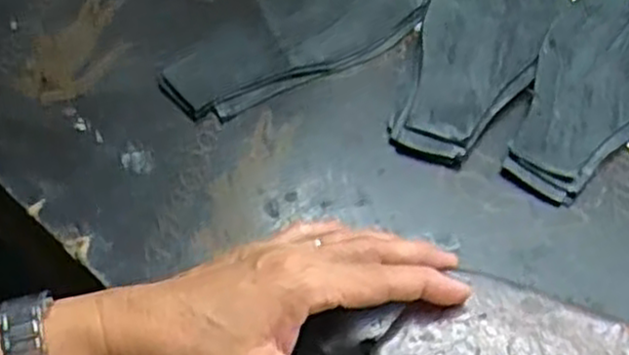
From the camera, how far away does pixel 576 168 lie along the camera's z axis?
441mm

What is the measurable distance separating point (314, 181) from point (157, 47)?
139mm

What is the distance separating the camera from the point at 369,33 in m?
0.505

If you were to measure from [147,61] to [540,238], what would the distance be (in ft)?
0.836

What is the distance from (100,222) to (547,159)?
251 millimetres

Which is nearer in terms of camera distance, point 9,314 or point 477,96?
point 9,314

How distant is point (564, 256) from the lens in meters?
0.418

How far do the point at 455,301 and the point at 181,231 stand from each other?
0.150 metres

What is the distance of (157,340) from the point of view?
324mm

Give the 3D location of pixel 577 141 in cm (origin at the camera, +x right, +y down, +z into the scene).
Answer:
(15.1, -2.0, 45.0)

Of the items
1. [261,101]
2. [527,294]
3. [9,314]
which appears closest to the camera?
[9,314]

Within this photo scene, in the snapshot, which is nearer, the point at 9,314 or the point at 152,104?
the point at 9,314

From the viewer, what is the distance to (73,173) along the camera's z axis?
1.440 ft

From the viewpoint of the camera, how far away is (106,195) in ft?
1.406

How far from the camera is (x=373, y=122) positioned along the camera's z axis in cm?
46.1

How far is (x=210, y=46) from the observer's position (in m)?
0.484

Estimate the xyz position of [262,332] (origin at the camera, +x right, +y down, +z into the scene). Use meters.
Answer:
(-0.022, 0.066, 0.333)

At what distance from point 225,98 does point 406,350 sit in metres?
0.193

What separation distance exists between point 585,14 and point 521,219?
0.553ft

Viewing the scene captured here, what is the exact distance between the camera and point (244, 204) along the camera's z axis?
427 mm

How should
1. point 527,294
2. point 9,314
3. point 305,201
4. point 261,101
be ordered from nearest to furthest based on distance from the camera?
point 9,314
point 527,294
point 305,201
point 261,101

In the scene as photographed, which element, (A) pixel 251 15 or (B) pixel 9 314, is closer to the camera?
(B) pixel 9 314

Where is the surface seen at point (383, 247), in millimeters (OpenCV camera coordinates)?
(33, 33, 373)
